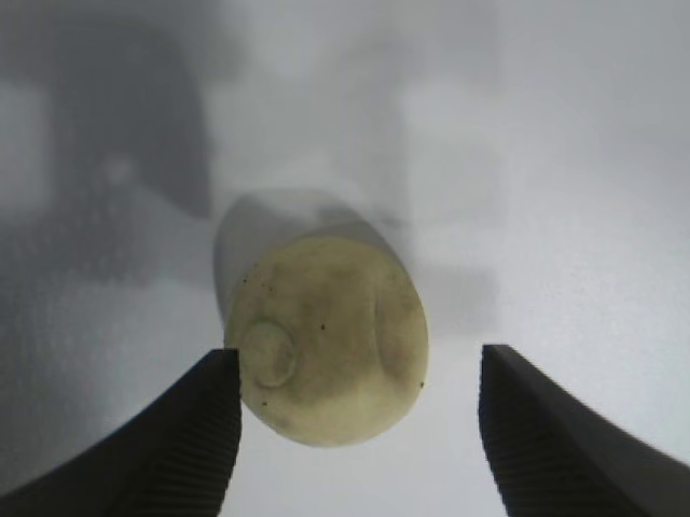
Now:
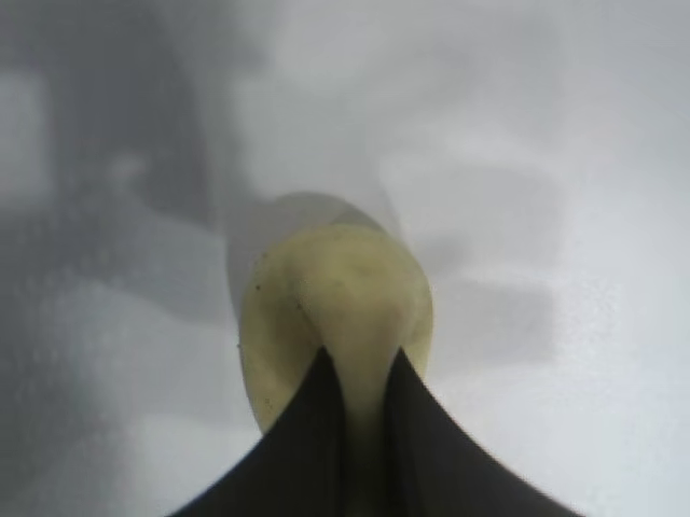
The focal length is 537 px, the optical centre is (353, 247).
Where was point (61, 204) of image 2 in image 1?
[91, 213]
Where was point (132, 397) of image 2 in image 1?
[144, 383]
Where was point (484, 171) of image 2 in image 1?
[450, 193]
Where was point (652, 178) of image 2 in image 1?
[587, 201]
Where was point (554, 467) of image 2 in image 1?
hidden
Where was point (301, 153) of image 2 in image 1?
[298, 174]
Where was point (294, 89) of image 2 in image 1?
[294, 122]
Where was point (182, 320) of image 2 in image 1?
[191, 315]
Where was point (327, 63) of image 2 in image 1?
[321, 101]
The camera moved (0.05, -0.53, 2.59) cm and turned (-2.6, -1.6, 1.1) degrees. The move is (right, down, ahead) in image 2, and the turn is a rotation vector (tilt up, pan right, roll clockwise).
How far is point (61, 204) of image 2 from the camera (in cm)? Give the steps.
In image 1: (91, 213)
Lens distortion: small
With the camera's turn undone = (91, 213) rotated by (2.6, 1.6, -1.1) degrees = (108, 194)
Parallax in x = 108 - 61 = 47 px
Pixels from centre = 108 - 353 = -245 px
Depth = (focal length · move right - pixels from centre · move ahead) / parallax = (537 · 0.05 - (-245) · 2.59) / 47 = (26.85 - (-634.55)) / 47 = 661.4 / 47 = 14.1 cm
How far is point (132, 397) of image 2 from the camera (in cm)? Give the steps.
In image 1: (144, 383)
Lens distortion: small
With the camera's turn undone = (144, 383) rotated by (2.6, 1.6, -1.1) degrees = (166, 360)
Parallax in y = 360 - 397 = -37 px
Pixels from centre = 360 - 247 = 113 px
Depth = (focal length · move down - pixels from centre · move ahead) / parallax = (537 · (-0.53) - 113 · 2.59) / (-37) = (-284.61 - 292.67) / (-37) = -577.28 / (-37) = 15.6 cm
